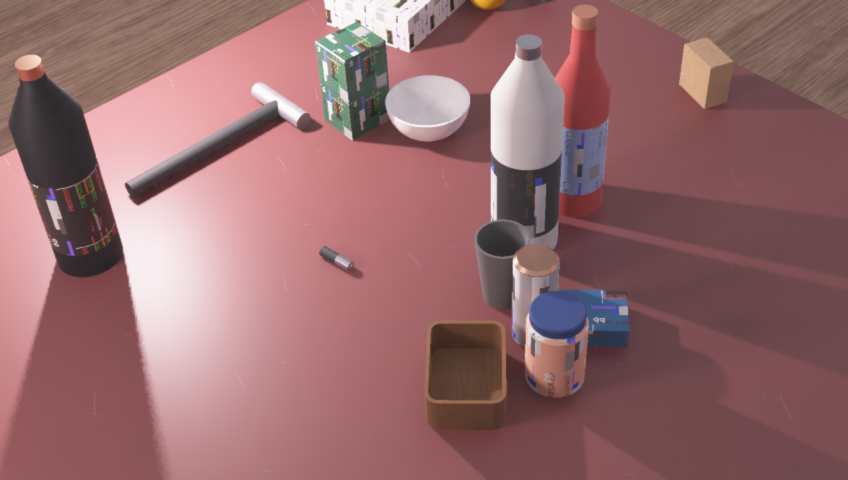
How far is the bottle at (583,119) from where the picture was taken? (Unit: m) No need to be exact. approx. 1.5 meters
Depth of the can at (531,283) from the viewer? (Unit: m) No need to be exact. approx. 1.4 meters
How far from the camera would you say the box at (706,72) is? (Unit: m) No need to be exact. approx. 1.7 meters
